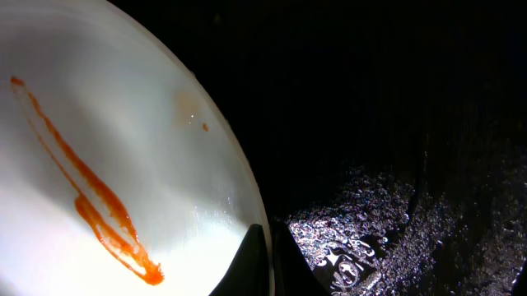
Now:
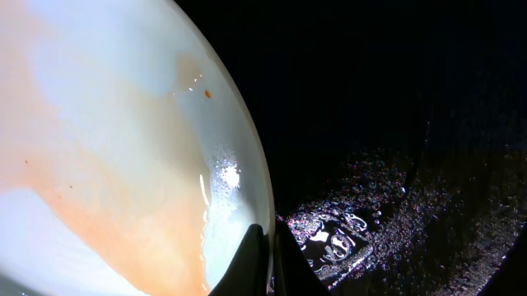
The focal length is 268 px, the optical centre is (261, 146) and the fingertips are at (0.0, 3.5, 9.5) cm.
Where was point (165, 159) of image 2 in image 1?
[169, 185]
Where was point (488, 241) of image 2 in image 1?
[496, 266]
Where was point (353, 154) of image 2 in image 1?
[355, 183]
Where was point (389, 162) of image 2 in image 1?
[390, 190]
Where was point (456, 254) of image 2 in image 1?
[465, 279]
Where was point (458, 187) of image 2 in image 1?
[460, 213]
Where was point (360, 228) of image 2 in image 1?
[367, 255]
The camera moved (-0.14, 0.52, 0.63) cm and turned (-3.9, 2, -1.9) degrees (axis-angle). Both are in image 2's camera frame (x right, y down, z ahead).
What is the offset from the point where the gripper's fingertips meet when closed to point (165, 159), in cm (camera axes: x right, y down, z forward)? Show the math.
Same point in image 1: (169, 185)
Lens distortion: small
Without the rotation = (169, 185) rotated by (3.9, -2, 1.9) degrees = (158, 164)
Disparity in x = 158 − 165 = -7 px, too small to triangulate
Depth ≈ 10.3 cm
Right of the camera = (x − centre x) × depth ÷ focal length = (165 − 261) × 10.3 ÷ 268 = -3.7 cm
Down from the camera = (y − centre y) × depth ÷ focal length = (159 − 146) × 10.3 ÷ 268 = 0.5 cm
Offset = (right, down, depth) − fingertips = (-3.7, 0.5, 10.3) − (0.0, 3.5, 9.5) = (-3.7, -3.0, 0.8) cm
Between the fingers? no
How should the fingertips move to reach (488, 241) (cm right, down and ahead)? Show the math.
Same point in image 1: (496, 266)
Lens distortion: small
Without the rotation = (496, 266) rotated by (3.9, -2, 1.9) degrees = (470, 249)
Disparity in x = 470 − 488 = -18 px
Pixels from centre = 470 − 261 = 209 px
Depth = (focal length × move right − pixels from centre × move ahead) ÷ disparity = (268 × (-0.14) − 209 × 0.63) ÷ (-18) = (-37.52 − 131.67) ÷ (-18) = -169.19 ÷ (-18) = 9.4 cm
Right of the camera = (x − centre x) × depth ÷ focal length = (488 − 261) × 9.4 ÷ 268 = 8.0 cm
Down from the camera = (y − centre y) × depth ÷ focal length = (241 − 146) × 9.4 ÷ 268 = 3.3 cm
Offset = (right, down, depth) − fingertips = (8.0, 3.3, 9.4) − (0.0, 3.5, 9.5) = (8.0, -0.2, -0.1) cm
Between the fingers? no
